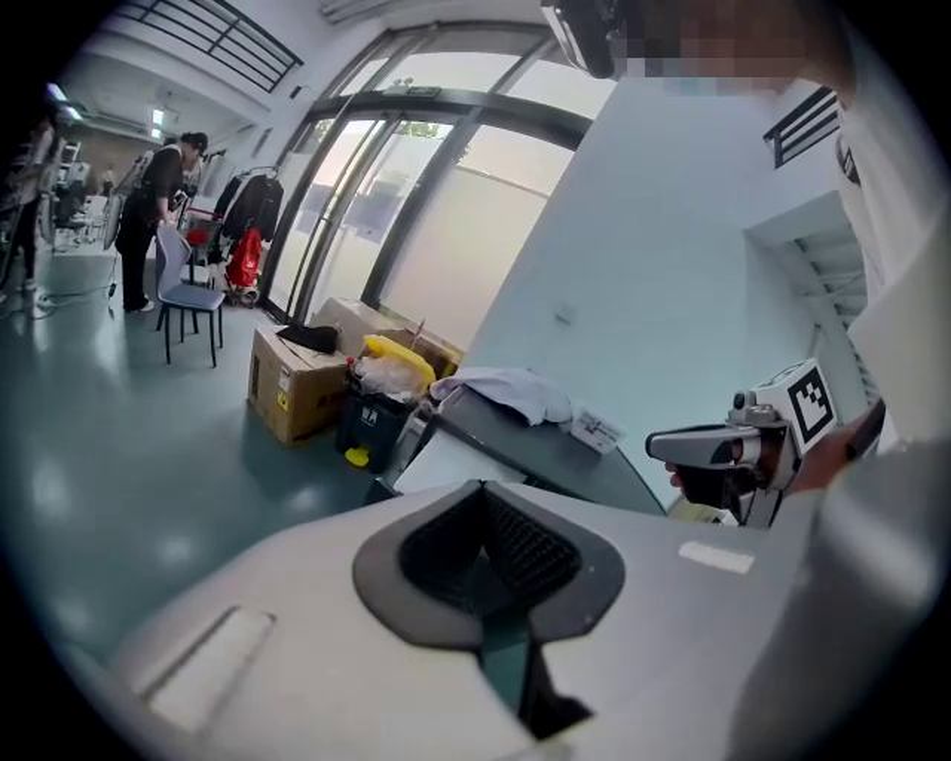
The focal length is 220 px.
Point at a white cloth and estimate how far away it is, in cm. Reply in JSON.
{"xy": [526, 393], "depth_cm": 52.4}
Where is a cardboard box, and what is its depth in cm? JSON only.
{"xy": [294, 384], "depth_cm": 80.4}
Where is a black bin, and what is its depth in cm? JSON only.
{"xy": [375, 418], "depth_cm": 98.7}
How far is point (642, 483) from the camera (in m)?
0.498
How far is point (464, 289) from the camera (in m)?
1.465
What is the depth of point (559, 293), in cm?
106.1
